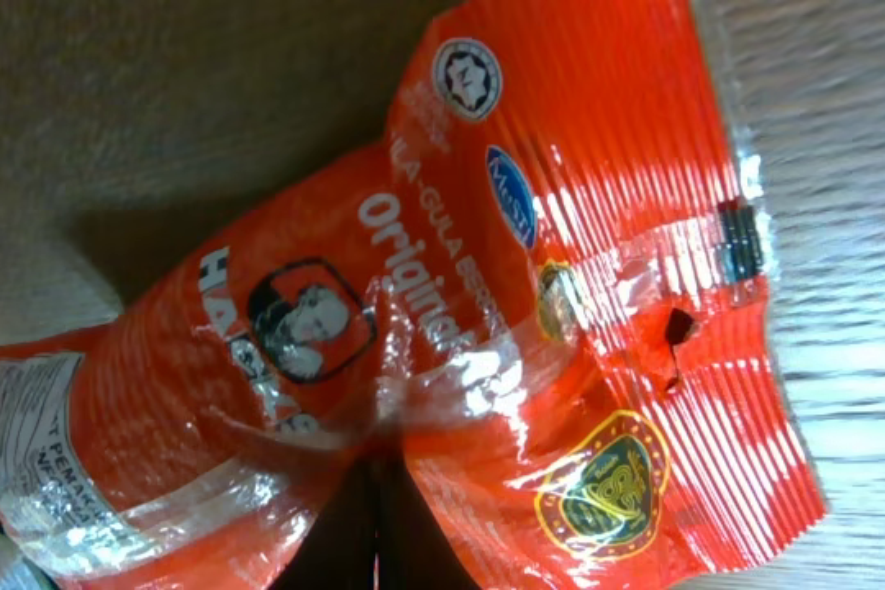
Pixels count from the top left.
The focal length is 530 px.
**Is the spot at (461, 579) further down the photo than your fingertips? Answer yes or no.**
yes

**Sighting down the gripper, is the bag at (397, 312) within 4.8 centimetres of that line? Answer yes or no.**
yes

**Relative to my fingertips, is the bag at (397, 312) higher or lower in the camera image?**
higher

